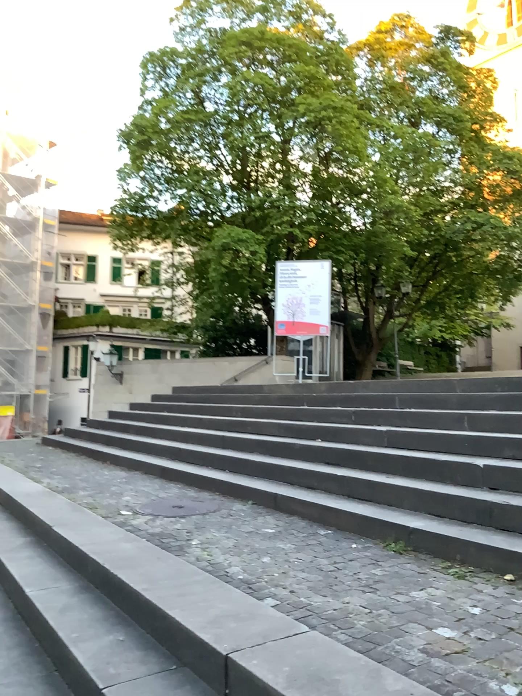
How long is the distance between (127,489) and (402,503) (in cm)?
239

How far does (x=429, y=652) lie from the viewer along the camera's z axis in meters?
1.88

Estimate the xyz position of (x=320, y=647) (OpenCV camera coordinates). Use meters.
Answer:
(0.20, 1.00, 1.89)

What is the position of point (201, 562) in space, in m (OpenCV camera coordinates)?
(-0.30, 1.12, 2.91)

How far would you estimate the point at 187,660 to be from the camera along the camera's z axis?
2.01 m

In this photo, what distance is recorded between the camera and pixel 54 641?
2453 mm

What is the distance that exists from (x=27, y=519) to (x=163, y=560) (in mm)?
1914

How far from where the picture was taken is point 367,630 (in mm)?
2057

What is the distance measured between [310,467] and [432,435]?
3.38 feet

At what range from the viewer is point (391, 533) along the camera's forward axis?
333cm

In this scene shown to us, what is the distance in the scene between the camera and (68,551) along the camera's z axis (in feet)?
11.6

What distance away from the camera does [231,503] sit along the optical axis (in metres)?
4.46

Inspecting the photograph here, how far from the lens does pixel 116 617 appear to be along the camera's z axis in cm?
253

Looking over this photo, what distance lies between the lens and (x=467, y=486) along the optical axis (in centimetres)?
354

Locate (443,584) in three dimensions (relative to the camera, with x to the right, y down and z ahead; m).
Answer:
(0.81, 1.08, 2.56)
